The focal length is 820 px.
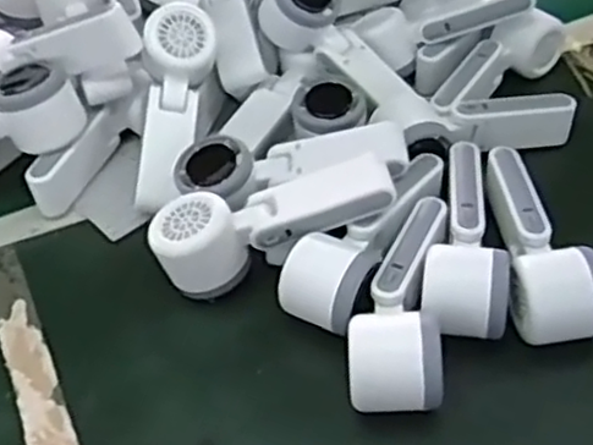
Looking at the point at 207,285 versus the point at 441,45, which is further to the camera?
the point at 441,45

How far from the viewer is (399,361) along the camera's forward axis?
0.476m

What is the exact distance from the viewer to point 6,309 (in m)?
0.583

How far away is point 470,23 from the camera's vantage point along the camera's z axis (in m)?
0.690

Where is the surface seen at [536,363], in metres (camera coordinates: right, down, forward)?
(0.153, 0.090, 0.516)

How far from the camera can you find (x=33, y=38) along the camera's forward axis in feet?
2.113

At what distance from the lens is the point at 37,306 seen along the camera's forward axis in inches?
23.11

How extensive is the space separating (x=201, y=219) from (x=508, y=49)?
1.058 ft

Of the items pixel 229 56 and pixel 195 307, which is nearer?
pixel 195 307

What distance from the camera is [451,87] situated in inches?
26.24

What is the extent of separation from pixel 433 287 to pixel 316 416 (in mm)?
109

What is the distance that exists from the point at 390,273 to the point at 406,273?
0.41 inches

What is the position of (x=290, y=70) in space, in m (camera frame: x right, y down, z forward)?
(-0.005, -0.132, 0.703)

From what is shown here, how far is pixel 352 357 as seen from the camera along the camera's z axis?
48.4 cm

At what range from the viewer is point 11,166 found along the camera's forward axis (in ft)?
2.284

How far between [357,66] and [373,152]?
5.12 inches

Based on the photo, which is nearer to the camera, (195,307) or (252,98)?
(195,307)

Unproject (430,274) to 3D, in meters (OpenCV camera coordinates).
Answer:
(0.087, 0.033, 0.522)

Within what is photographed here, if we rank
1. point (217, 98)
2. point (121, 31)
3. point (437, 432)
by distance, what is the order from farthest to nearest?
point (217, 98) > point (121, 31) > point (437, 432)

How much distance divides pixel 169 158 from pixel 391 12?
0.240m

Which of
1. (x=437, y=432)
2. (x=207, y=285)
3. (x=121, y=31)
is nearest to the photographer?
(x=437, y=432)

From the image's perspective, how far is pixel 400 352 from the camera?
0.478 meters

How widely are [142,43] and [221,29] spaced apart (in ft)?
0.282
